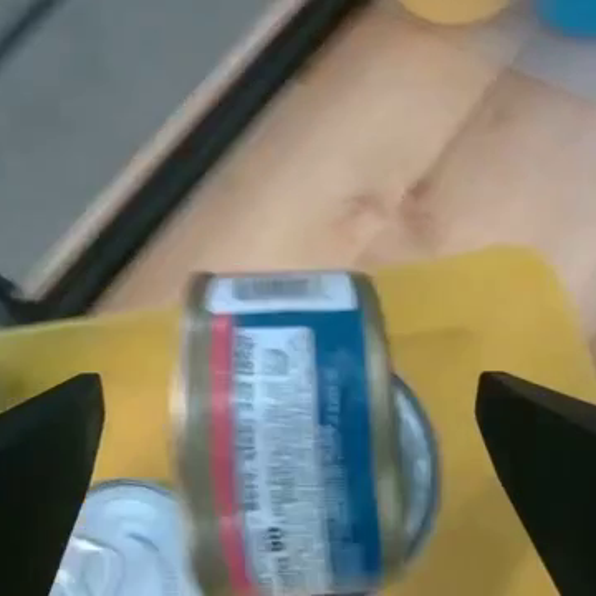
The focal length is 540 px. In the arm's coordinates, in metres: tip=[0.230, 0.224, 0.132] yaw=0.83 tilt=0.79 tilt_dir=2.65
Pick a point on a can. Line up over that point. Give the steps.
Can: pixel (290, 447)
Spot straight below the gripper: (298, 396)
Gap right in the picture ≈ -0.001 m
Gap up in the picture ≈ -0.011 m
Picture right, in the arm's axes = (cos(yaw), sin(yaw)) = (cos(0.83), sin(0.83)) = (0.675, 0.738)
Picture up, in the arm's axes = (-sin(yaw), cos(yaw)) = (-0.738, 0.675)
Move = gap right × picture right + gap up × picture up = -0.001 × (0.675, 0.738) + (-0.011) × (-0.738, 0.675) = (0.007, -0.008) m
Target = tip + move = (0.230, 0.224) + (0.007, -0.008) = (0.237, 0.216) m
Length of the move = √(0.007² + (-0.008)²) = 0.011 m
Already lined up (within 0.02 m)? 0.011 < 0.02, so yes
